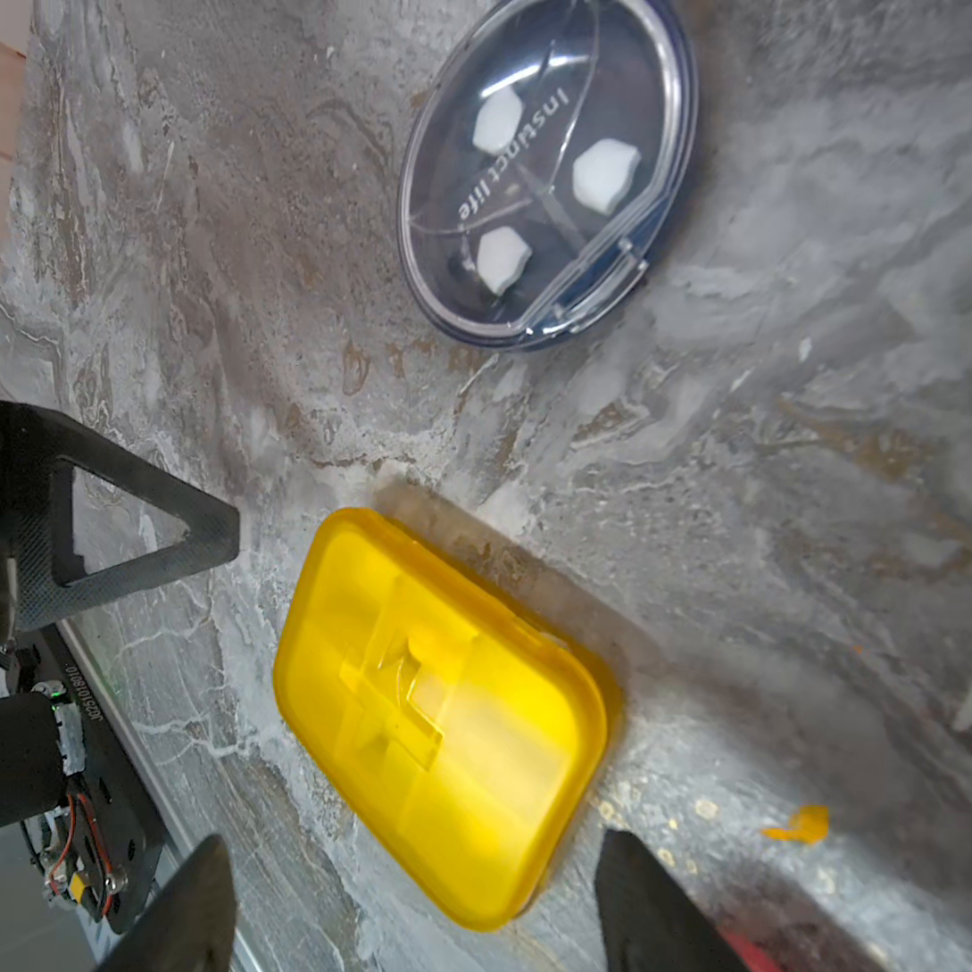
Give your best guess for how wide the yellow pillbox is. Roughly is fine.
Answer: Roughly 97mm
